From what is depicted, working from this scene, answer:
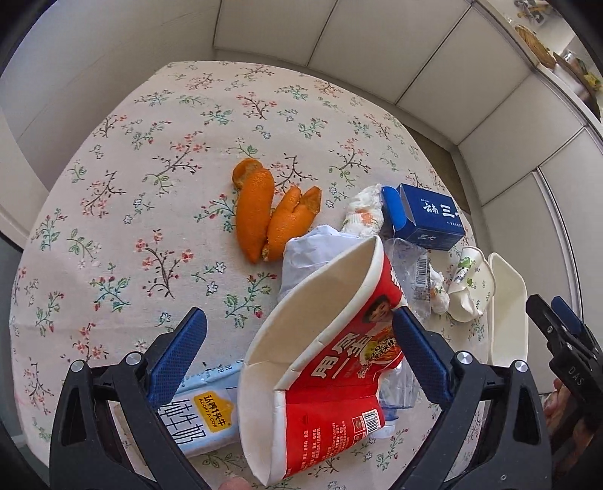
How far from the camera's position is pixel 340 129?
0.937ft

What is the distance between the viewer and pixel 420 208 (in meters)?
0.226

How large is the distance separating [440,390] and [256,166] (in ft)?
0.681

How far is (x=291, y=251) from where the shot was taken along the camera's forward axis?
0.154 metres

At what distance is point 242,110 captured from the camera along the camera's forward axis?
243mm

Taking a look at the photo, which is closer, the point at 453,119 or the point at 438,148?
the point at 453,119

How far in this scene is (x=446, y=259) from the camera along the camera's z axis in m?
0.270

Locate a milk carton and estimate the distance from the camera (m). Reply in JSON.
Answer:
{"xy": [204, 415], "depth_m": 0.108}

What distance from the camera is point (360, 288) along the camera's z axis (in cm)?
9.4

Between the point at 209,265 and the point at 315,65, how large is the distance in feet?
2.917

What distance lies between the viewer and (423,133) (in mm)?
901

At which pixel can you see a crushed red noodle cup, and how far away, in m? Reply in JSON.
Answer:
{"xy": [320, 362], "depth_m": 0.100}

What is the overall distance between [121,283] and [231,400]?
12.4 centimetres

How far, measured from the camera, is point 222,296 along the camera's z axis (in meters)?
0.171

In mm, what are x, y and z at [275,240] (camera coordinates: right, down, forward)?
(-20, -5, 182)

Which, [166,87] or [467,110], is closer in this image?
[166,87]

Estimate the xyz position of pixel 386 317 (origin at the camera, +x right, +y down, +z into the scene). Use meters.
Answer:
(0.043, 0.036, 0.109)

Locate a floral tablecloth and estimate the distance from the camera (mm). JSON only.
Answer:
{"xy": [124, 181], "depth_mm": 175}

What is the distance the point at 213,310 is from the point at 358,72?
3.080ft

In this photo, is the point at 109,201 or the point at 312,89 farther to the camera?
the point at 312,89
